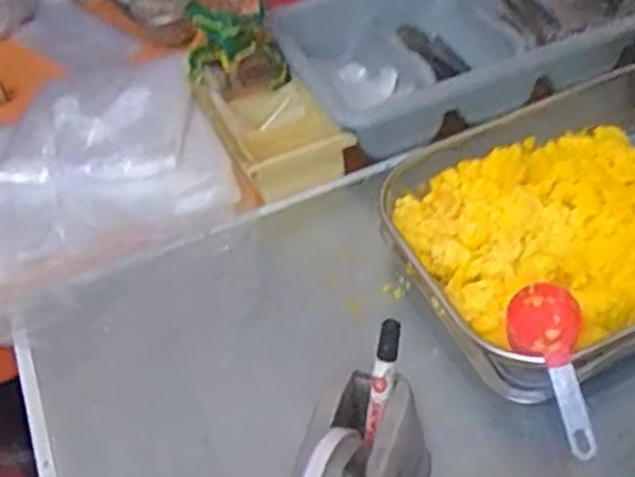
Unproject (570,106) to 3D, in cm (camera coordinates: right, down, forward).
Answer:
(26.0, -13.6, 78.1)

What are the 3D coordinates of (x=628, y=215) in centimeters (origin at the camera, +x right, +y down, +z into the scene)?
(27.3, -2.1, 65.7)

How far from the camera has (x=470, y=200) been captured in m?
0.69

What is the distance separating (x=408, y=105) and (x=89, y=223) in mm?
349

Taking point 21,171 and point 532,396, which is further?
point 21,171

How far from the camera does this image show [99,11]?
1.14 m

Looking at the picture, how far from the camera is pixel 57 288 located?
0.76 m

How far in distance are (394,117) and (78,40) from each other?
56.0 cm

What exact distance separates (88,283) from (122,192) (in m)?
0.13

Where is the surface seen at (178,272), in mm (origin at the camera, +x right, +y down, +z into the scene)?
(-129, 33, 746)

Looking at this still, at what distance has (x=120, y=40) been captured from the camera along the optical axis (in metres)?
1.11

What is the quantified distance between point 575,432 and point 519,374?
0.07 meters

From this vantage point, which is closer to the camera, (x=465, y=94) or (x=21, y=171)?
(x=465, y=94)

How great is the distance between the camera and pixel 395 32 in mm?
957

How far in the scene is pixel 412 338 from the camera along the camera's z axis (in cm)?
65.0

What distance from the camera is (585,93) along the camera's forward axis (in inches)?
30.59

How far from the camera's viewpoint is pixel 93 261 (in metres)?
0.78

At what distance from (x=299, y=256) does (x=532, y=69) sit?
0.31 metres

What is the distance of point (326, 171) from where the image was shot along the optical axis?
0.80 metres

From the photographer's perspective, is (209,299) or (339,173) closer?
(209,299)

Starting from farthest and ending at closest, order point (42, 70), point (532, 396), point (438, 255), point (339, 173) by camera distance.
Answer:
point (42, 70)
point (339, 173)
point (438, 255)
point (532, 396)

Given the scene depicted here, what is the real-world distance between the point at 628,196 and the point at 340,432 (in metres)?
0.37

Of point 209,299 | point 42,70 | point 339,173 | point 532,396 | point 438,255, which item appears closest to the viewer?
point 532,396
